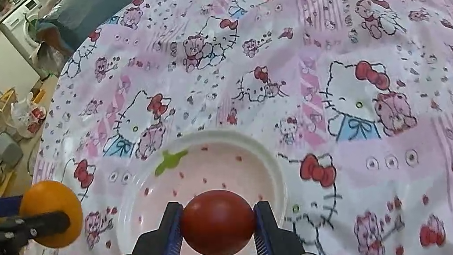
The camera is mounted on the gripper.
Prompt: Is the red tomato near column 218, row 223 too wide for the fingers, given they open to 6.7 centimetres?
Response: no

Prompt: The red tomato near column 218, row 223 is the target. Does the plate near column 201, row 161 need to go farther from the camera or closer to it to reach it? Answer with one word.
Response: closer

